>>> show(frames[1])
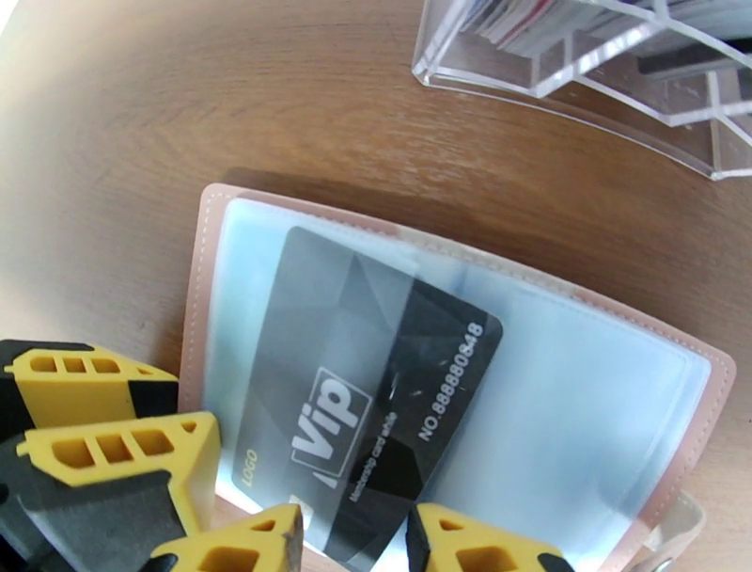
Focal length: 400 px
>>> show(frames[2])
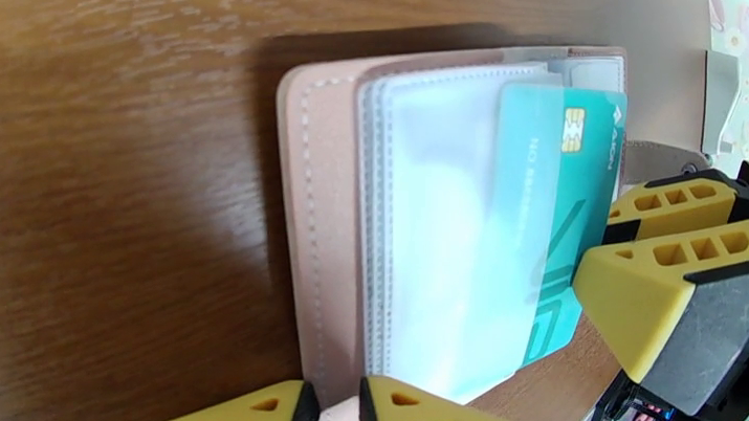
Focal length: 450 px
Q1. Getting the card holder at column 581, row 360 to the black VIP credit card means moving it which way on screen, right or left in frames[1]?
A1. left

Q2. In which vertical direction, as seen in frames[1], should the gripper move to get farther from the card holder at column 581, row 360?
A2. down

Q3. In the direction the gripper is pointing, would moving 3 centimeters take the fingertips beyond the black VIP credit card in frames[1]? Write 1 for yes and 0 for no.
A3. 1

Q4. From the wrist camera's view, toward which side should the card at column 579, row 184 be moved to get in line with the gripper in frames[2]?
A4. left

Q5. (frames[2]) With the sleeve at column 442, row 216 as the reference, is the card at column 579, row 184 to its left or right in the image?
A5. right

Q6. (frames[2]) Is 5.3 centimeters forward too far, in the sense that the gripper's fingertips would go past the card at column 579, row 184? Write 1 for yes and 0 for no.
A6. 1

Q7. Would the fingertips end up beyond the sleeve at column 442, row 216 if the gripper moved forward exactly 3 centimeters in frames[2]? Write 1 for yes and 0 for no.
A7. 1

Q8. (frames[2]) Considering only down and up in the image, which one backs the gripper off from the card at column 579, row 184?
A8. down

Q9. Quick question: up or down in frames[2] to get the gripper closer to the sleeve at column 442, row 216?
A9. up

